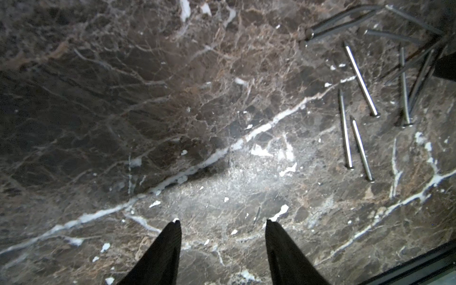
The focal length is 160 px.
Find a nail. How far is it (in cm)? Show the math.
Position in the image: (374, 113)
Opposite edges: (344, 46), (376, 117)
Size in the image = √((376 − 344)² + (117 − 46)²) = 78 px
Actual size ≈ 7.1 cm
Depth = focal length × actual size ÷ size in the image = 160 × 7.1 ÷ 78 = 14.6 cm
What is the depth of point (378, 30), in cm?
13.6
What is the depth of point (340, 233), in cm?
18.1
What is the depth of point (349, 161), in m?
0.157
